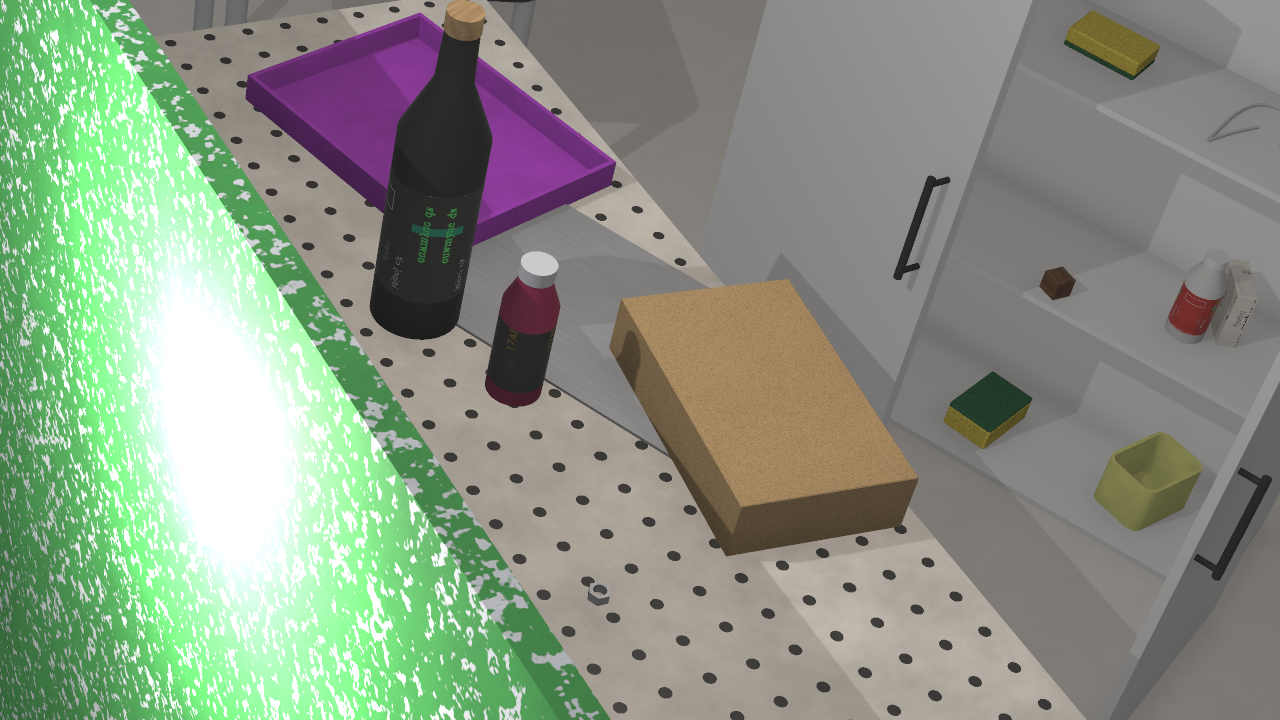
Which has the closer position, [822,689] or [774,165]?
[822,689]

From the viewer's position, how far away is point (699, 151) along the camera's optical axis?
3672 mm

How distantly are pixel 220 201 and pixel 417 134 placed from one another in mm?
684

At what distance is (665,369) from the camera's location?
1878 millimetres

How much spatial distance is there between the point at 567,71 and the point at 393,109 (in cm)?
162.1

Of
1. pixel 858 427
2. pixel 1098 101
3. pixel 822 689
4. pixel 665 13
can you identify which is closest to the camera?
pixel 822 689

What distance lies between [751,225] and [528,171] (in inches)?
42.05

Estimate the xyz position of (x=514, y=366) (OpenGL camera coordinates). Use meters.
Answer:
(-0.101, -0.005, -1.870)

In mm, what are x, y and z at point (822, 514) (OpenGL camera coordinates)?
(143, -121, -1823)

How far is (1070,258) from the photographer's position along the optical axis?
3111mm

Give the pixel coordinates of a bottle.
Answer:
[524, 332]

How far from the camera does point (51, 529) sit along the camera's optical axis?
152.9 centimetres

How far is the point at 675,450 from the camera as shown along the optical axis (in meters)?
1.87

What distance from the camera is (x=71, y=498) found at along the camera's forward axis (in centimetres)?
147.2

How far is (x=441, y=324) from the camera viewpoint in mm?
1931

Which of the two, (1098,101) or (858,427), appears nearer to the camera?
(858,427)

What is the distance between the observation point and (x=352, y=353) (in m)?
1.07

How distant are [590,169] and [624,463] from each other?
0.35 meters
